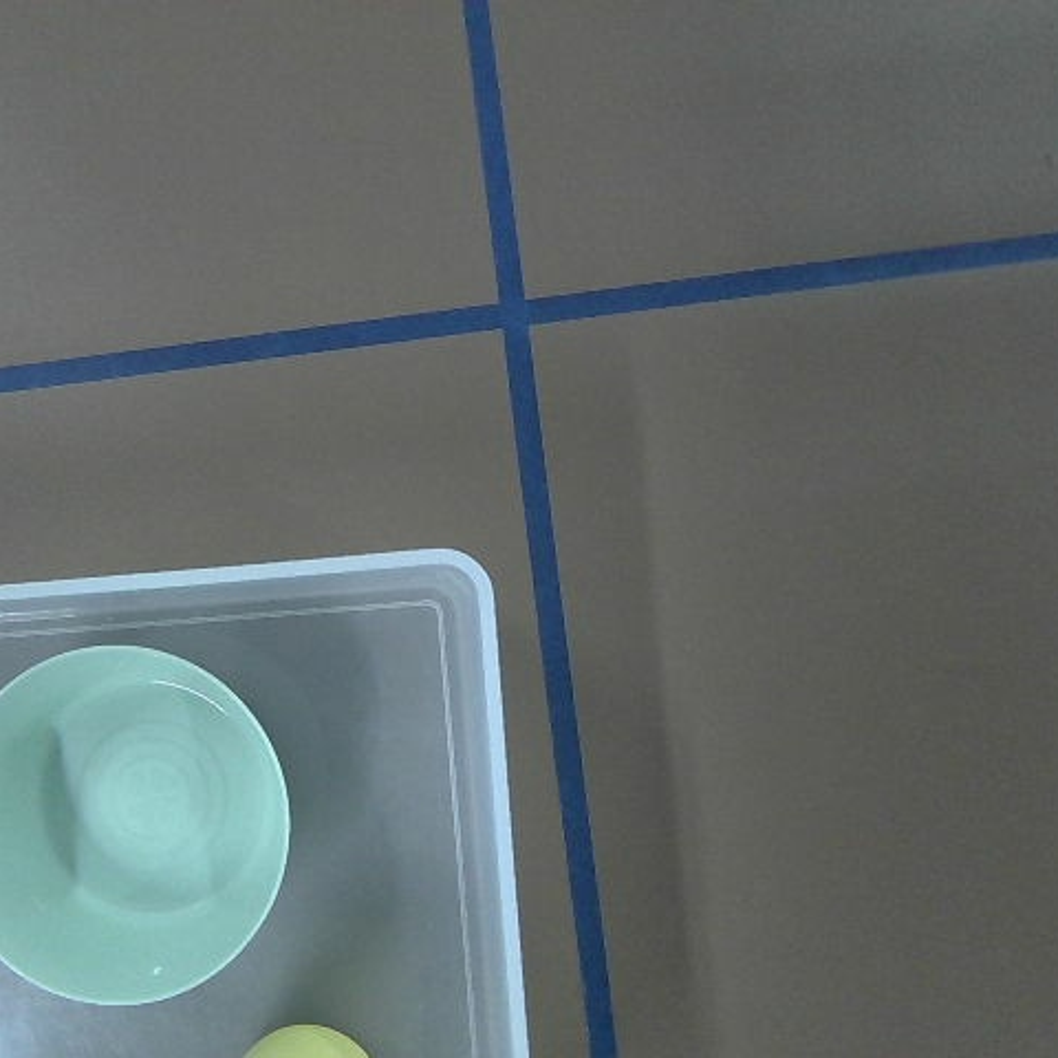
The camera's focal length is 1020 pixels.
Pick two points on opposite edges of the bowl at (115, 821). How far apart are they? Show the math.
True span ≈ 12.2 cm
Opposite edges: (115, 646), (115, 1003)
Span in the image = 1003 - 646 = 357 px
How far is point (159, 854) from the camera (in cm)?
38.9
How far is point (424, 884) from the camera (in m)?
0.383
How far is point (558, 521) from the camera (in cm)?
38.7
